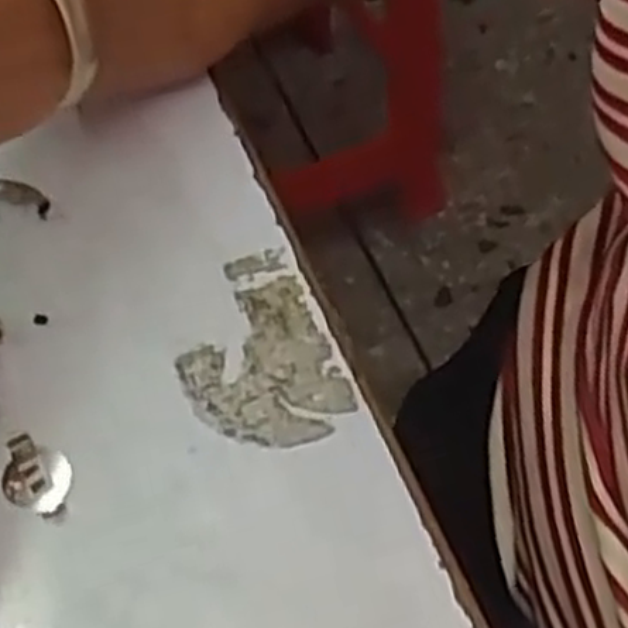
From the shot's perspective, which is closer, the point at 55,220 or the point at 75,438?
the point at 75,438

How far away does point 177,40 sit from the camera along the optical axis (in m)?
0.32

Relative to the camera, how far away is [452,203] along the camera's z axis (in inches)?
52.10

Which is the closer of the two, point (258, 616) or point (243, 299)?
point (258, 616)

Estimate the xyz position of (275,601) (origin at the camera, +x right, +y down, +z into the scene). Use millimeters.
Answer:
(-9, 68, 255)

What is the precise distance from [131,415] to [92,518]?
29 mm

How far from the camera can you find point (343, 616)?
0.25m

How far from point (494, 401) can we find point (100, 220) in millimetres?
212

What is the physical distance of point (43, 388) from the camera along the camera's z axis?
0.932ft

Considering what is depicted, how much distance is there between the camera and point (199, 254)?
1.016 feet

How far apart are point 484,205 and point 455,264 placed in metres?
0.11

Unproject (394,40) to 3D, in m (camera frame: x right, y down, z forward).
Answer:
(0.082, -0.280, 1.103)

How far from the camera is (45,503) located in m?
0.27

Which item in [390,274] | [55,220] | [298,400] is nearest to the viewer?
[298,400]

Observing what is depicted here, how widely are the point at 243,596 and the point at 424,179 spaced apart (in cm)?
106.1

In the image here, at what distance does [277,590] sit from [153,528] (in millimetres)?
34

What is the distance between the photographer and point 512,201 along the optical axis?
4.323 feet

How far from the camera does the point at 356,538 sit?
26.3 cm

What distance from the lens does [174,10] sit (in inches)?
12.47

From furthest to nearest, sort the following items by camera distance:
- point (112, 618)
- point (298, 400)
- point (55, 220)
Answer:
1. point (55, 220)
2. point (298, 400)
3. point (112, 618)

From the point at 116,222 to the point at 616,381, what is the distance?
6.80 inches

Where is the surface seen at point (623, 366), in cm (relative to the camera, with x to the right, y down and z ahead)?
(10.4, 1.8, 35.9)

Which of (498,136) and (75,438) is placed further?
(498,136)
